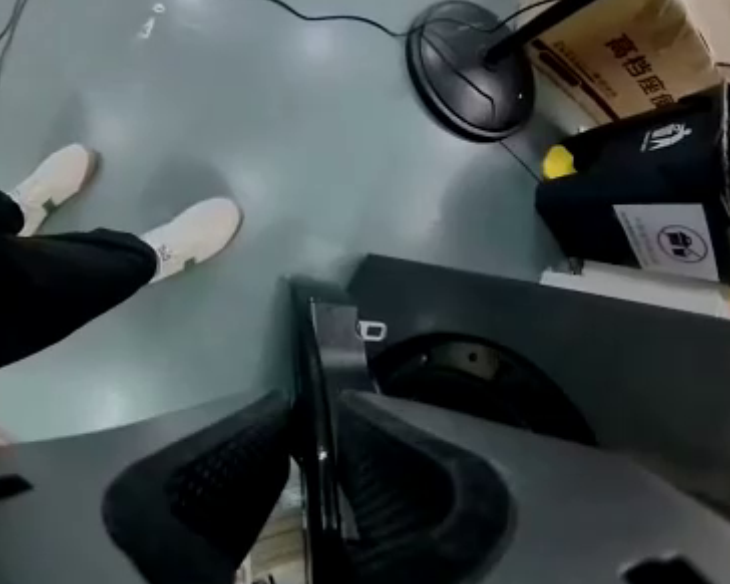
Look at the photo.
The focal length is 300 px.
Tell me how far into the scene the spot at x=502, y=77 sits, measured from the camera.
I'd say 25.7 in.

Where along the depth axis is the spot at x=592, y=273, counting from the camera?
About 33.2 in.

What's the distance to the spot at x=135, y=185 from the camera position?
Approximately 19.8 in.

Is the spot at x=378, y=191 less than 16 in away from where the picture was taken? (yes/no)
No.

